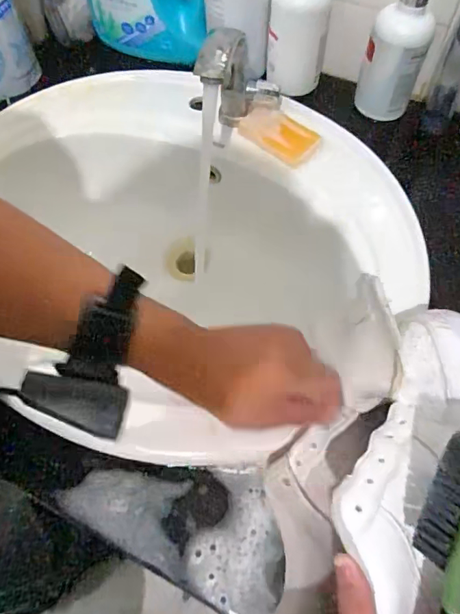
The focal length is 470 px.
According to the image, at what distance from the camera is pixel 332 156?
52.5 centimetres

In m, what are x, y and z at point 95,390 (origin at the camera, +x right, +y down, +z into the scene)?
(-0.088, 0.048, 0.330)

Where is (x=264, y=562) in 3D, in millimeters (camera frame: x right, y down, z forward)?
(26, 180, 404)

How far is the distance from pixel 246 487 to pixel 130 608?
782 millimetres

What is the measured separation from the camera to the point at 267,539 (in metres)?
0.407

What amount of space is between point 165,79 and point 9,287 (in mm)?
415

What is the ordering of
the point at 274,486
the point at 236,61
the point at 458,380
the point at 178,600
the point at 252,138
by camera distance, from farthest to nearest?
the point at 178,600
the point at 252,138
the point at 236,61
the point at 274,486
the point at 458,380

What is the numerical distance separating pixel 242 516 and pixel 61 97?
505 mm

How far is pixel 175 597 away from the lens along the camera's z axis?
1062mm

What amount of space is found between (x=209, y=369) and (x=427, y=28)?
41.6cm

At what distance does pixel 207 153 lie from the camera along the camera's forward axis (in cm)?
56.1

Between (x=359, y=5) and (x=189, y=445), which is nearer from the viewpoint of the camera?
(x=189, y=445)

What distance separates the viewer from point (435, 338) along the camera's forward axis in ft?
1.232

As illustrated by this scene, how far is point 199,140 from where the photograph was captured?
558 mm

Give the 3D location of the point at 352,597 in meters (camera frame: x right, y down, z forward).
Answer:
(0.067, 0.149, 0.298)

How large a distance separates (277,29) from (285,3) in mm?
35

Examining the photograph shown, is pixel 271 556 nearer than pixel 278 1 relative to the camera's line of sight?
Yes

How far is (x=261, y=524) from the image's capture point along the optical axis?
408mm

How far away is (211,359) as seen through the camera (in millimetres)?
359

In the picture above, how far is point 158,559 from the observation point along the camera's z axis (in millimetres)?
404

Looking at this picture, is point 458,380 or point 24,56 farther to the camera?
point 24,56

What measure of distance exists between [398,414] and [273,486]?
4.36 inches

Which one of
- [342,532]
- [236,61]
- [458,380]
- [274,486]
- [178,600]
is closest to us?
[342,532]
